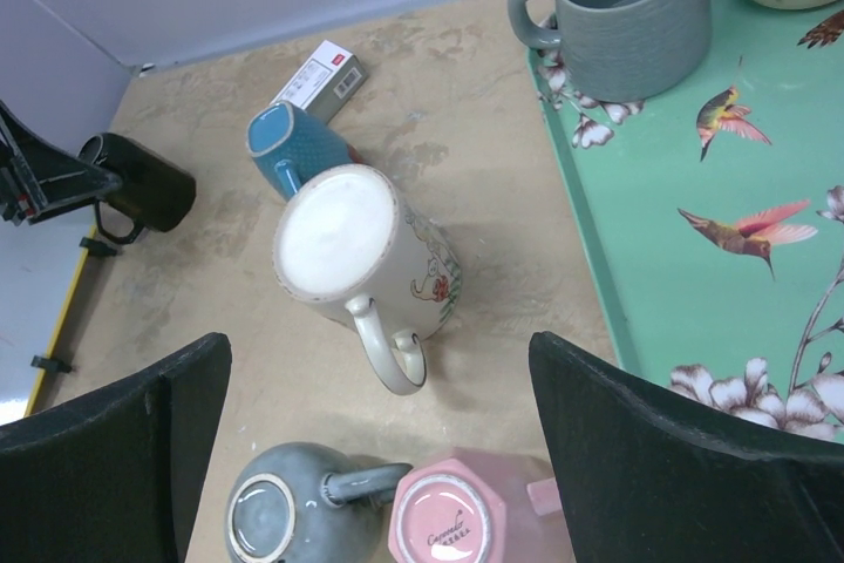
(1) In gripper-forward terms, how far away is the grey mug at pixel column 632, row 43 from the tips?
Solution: 9.9 inches.
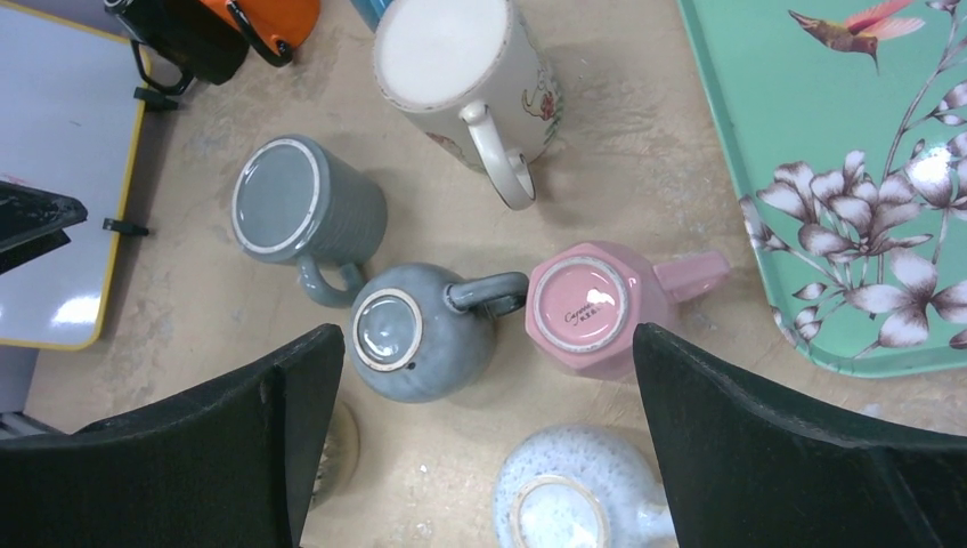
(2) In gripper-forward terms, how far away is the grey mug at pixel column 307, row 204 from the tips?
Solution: 7.4 inches.
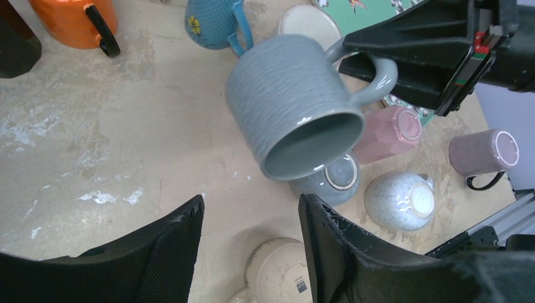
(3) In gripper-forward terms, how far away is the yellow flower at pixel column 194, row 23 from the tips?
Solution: 12.5 inches.
